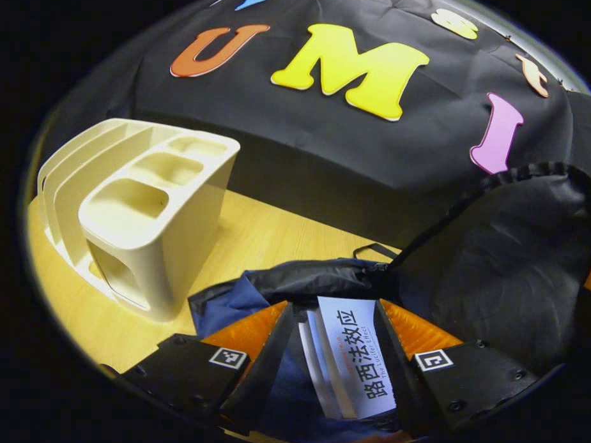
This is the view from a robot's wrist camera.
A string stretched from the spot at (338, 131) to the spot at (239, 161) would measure 256 mm.
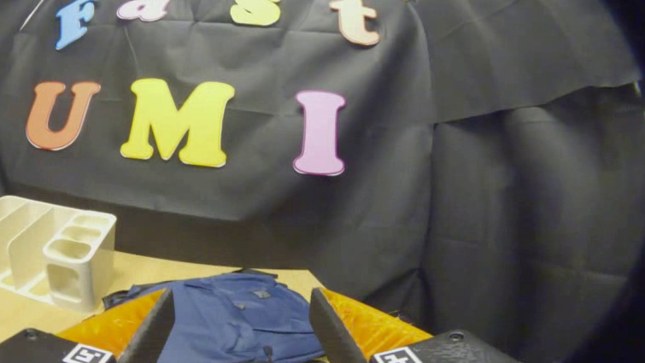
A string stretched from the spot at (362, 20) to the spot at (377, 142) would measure 569 mm.
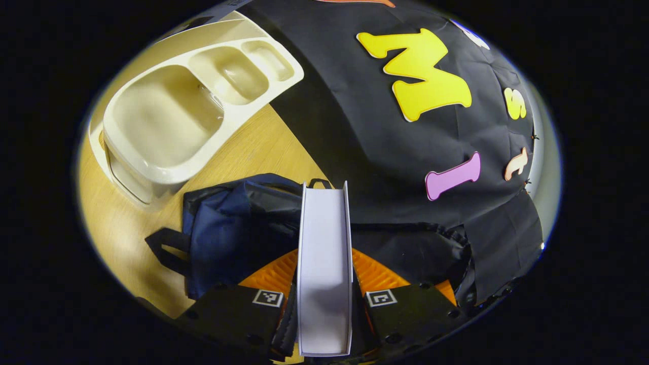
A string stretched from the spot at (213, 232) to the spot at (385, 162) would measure 496 mm.
